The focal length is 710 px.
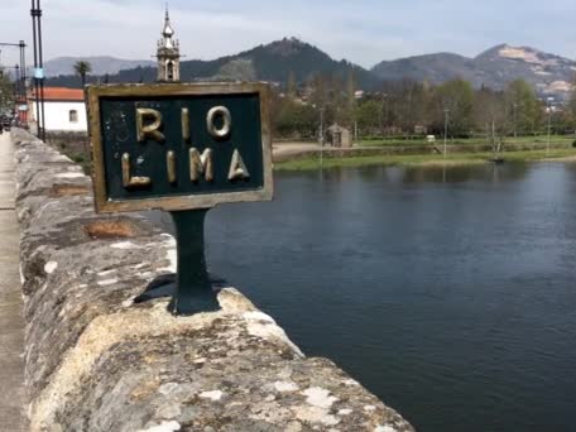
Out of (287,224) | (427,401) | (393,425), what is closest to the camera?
(393,425)

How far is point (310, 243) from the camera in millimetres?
28894

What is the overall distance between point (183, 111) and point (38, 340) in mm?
1633

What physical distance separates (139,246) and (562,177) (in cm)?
6063

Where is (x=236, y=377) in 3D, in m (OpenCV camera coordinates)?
(-0.21, 0.65, 2.86)

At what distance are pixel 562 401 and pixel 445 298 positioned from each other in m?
6.58

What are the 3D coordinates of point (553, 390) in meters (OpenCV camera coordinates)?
(5.65, 3.72, 14.96)

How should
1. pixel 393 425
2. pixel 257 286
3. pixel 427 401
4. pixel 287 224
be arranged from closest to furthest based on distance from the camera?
pixel 393 425 < pixel 427 401 < pixel 257 286 < pixel 287 224

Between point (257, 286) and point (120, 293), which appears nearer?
point (120, 293)

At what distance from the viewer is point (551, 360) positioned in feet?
54.0

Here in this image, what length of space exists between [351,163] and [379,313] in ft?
201

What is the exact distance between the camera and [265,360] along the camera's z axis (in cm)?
304

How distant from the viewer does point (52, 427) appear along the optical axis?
3268 millimetres

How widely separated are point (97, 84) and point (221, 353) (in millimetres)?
1539

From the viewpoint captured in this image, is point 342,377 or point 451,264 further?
point 451,264

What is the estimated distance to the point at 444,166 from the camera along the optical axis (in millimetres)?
76869

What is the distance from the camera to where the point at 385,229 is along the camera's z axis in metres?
32.3

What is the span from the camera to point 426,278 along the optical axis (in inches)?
908

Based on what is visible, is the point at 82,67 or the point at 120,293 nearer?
the point at 120,293

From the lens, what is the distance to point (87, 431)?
2.94m

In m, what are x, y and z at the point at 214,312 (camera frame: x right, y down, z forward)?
(-0.38, 0.50, 3.69)

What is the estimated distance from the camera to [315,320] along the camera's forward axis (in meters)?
18.9

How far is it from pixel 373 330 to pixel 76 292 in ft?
48.1
